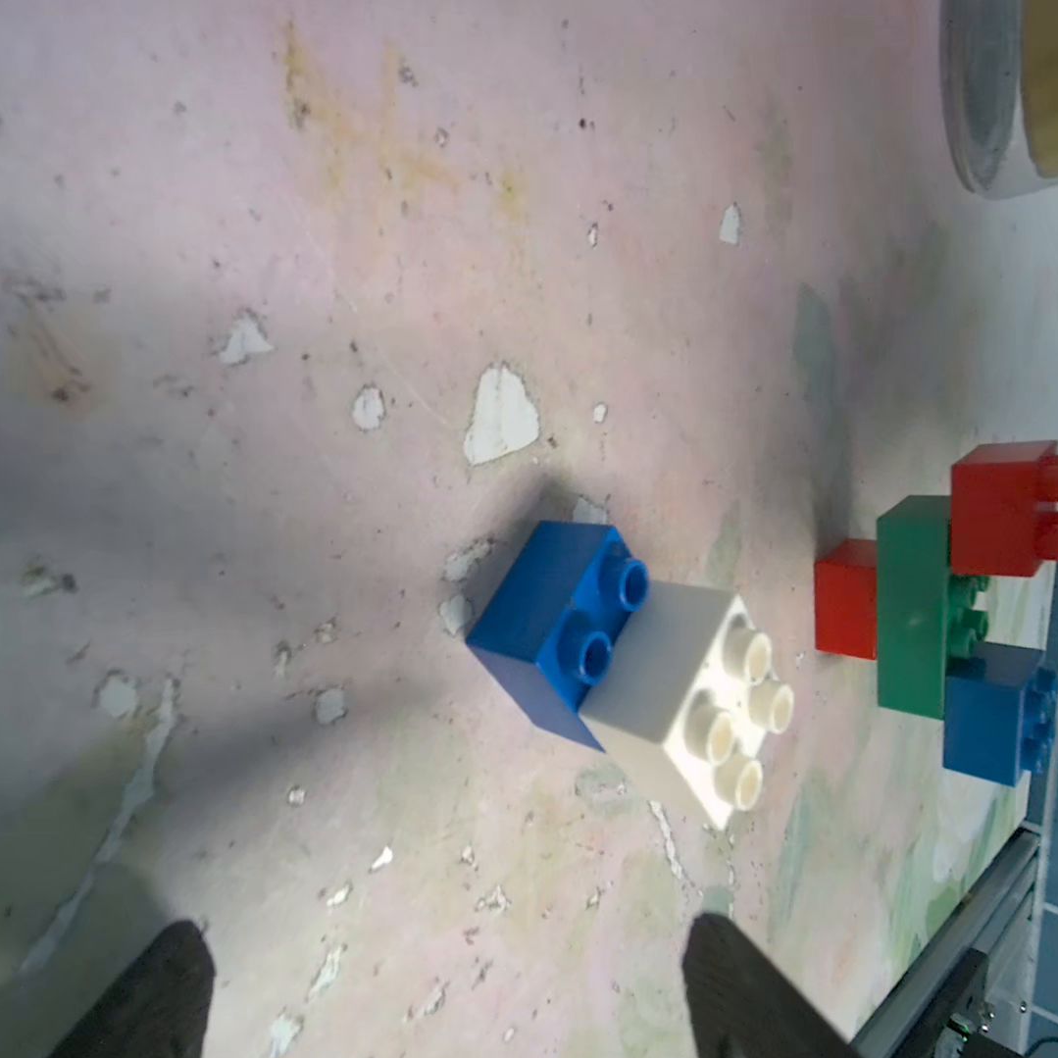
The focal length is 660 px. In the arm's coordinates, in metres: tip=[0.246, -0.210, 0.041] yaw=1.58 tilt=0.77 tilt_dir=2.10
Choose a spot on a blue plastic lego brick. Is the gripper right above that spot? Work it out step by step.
Blue plastic lego brick: at (575, 589)
Spot straight below the gripper: (345, 843)
Gap right in the image ≈ 0.038 m
Gap up in the image ≈ 0.041 m
Image right, in the arm's axes = (cos(yaw), sin(yaw)) = (cos(1.58), sin(1.58)) = (-0.009, 1.000)
Image up, in the arm's axes = (-sin(yaw), cos(yaw)) = (-1.000, -0.009)
Move = gap right × image right + gap up × image up = 0.038 × (-0.009, 1.000) + 0.041 × (-1.000, -0.009) = (-0.041, 0.038) m
Goal = tip + move = (0.246, -0.210) + (-0.041, 0.038) = (0.205, -0.172) m
Length of the move = √((-0.041)² + 0.038²) = 0.056 m
Lined up (within 0.02 m)? 0.056 ≥ 0.02, so no
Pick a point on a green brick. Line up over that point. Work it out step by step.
Green brick: at (933, 629)
Spot straight below the gripper: (345, 843)
Gap right in the image ≈ 0.186 m
Gap up in the image ≈ 0.014 m
Image right, in the arm's axes = (cos(yaw), sin(yaw)) = (cos(1.58), sin(1.58)) = (-0.009, 1.000)
Image up, in the arm's axes = (-sin(yaw), cos(yaw)) = (-1.000, -0.009)
Move = gap right × image right + gap up × image up = 0.186 × (-0.009, 1.000) + 0.014 × (-1.000, -0.009) = (-0.016, 0.186) m
Goal = tip + move = (0.246, -0.210) + (-0.016, 0.186) = (0.230, -0.024) m
Length of the move = √((-0.016)² + 0.186²) = 0.187 m
Lined up before moving (within 0.02 m)? 0.187 ≥ 0.02, so no
